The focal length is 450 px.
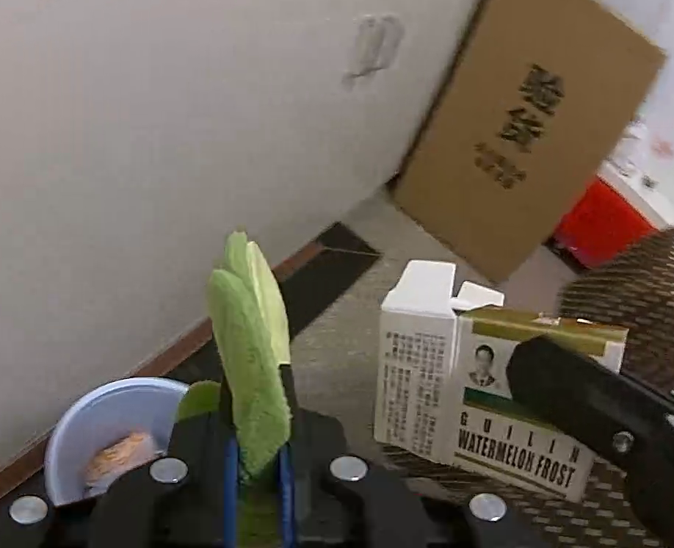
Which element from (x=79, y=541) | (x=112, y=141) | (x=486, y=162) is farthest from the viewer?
(x=486, y=162)

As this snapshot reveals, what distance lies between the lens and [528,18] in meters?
0.872

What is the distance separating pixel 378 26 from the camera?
2.028 feet

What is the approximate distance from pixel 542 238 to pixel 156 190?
105.5cm

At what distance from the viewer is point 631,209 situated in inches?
48.69

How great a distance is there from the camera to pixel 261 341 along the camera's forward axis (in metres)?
0.098

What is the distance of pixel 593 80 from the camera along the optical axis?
2.855ft

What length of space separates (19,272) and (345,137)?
2.016 ft

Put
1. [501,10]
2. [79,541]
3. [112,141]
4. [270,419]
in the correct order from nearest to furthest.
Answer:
[79,541] → [270,419] → [112,141] → [501,10]

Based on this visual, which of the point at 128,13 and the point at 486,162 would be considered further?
the point at 486,162

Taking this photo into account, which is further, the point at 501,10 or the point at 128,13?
the point at 501,10

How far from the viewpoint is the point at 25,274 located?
0.351 meters

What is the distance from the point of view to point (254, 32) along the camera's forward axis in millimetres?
407

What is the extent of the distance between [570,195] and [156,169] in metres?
1.032

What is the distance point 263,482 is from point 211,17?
386mm

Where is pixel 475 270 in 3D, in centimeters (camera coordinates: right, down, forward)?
(42.5, -0.9, 133.5)

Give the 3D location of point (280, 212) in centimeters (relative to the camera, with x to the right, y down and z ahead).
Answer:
(-10.0, -10.9, 79.3)

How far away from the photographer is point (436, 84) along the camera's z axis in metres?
1.067

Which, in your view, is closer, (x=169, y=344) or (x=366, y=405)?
(x=169, y=344)

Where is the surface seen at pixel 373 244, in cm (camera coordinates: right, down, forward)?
(10.0, -8.0, 122.9)

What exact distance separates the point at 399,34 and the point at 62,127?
606mm

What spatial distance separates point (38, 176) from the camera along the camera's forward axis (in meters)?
0.298

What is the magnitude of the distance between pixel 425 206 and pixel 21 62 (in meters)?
1.197
